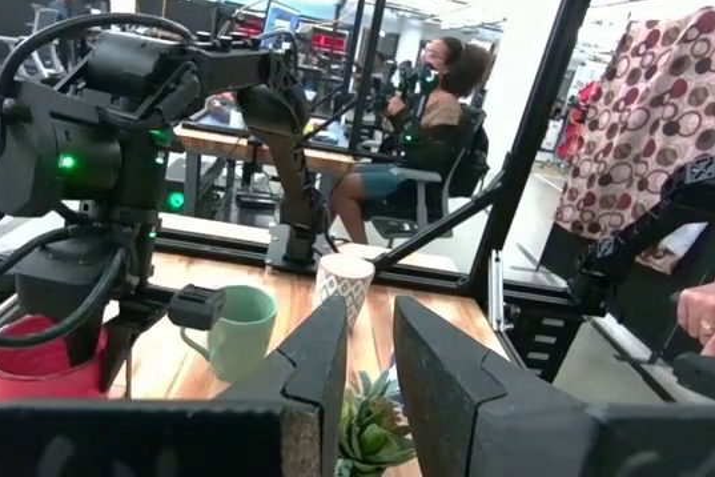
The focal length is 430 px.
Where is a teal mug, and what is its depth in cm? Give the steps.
Position in the image: (233, 351)
Edge pixels: (207, 360), (271, 296)
Span in pixels = sqrt((271 - 207)**2 + (360 - 296)**2) = 91 px
True span ~ 11.2 cm
Depth = focal length * true span / span in pixels = 430 * 11.2 / 91 = 52.9 cm
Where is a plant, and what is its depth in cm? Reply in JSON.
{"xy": [376, 445], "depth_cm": 37.9}
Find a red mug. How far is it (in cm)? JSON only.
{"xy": [15, 381], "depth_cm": 30.8}
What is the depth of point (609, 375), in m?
2.179
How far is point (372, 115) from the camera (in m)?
2.197
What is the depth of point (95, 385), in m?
0.353
